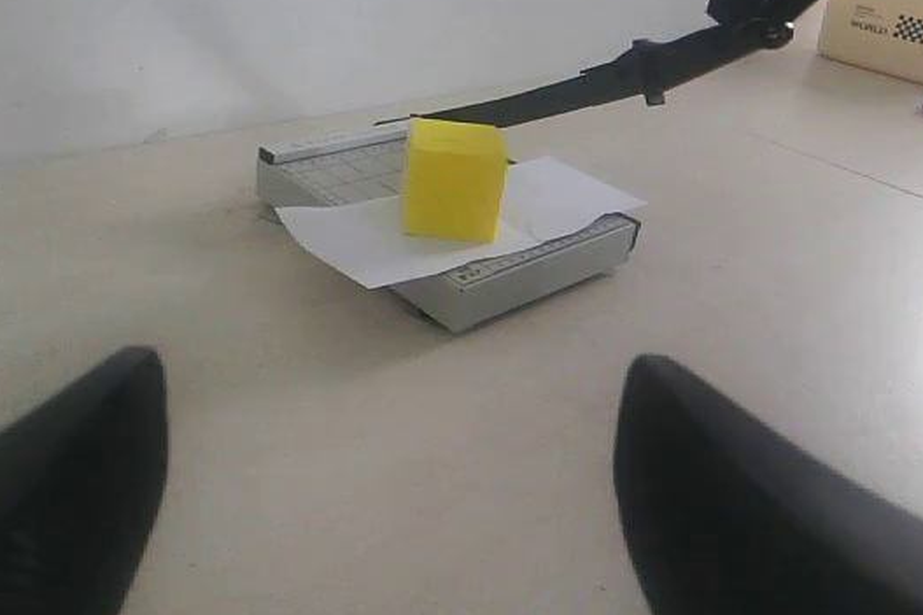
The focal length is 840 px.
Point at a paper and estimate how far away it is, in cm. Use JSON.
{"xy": [552, 200], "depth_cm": 62.4}
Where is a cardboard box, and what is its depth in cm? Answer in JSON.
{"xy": [897, 21], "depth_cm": 127.5}
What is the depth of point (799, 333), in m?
0.565
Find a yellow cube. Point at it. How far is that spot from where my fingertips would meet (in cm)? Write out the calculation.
Where the fingertips would meet: at (396, 413), depth ≈ 12.1 cm
Yellow cube: at (454, 158), depth ≈ 53.0 cm
Forward = object depth - fingertip depth = 53.0 - 12.1 = 40.9 cm
Right of the fingertips ≈ 3.6 cm
Down from the fingertips ≈ -6.5 cm
Distance = √(forward² + right² + down²) = √(40.9² + 3.6² + (-6.5)²) = 41.6 cm
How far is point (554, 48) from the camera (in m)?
1.026
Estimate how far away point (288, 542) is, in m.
0.365
